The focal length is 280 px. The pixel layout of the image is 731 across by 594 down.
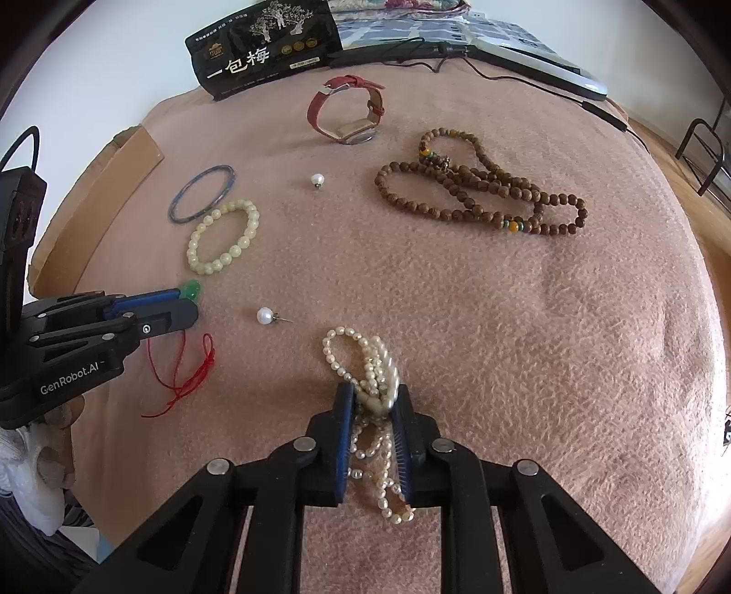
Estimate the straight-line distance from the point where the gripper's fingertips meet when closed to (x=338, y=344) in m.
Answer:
0.028

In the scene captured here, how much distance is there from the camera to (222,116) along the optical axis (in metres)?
0.274

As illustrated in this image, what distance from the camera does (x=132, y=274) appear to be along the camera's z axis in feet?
0.586

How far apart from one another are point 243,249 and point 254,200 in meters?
0.045

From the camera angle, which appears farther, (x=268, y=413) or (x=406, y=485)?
(x=268, y=413)

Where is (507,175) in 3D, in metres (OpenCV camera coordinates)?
(0.085, -0.086, 0.140)

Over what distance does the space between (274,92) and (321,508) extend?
17.22 inches

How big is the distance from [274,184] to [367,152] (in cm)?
7.2

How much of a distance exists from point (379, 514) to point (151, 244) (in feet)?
0.857

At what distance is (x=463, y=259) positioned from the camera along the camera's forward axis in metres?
0.138

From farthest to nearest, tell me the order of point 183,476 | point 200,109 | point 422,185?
point 200,109, point 422,185, point 183,476

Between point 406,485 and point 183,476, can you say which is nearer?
point 406,485

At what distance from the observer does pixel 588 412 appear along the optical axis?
3.89 inches

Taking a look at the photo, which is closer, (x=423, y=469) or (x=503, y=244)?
(x=423, y=469)

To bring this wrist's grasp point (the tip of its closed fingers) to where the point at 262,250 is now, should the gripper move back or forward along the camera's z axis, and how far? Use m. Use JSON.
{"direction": "forward", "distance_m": 0.030}

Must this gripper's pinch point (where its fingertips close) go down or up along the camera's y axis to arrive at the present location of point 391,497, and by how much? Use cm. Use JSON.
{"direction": "down", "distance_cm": 4.0}

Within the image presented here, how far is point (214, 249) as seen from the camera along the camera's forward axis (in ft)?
0.550

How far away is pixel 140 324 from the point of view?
11.4 centimetres

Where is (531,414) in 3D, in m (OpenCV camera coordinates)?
(0.073, 0.044, 0.106)

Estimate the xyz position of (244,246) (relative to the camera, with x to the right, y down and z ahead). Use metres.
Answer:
(-0.078, -0.044, 0.161)

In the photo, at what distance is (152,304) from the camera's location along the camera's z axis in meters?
0.126

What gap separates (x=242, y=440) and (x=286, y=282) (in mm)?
86

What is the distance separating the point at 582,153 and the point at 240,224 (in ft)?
0.959

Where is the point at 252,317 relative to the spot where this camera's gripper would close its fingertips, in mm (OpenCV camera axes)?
(-63, -36, 14)

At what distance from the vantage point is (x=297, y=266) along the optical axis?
0.494 ft

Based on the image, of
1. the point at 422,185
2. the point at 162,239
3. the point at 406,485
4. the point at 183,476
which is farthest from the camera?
the point at 162,239

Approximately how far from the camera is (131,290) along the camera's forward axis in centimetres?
17.1
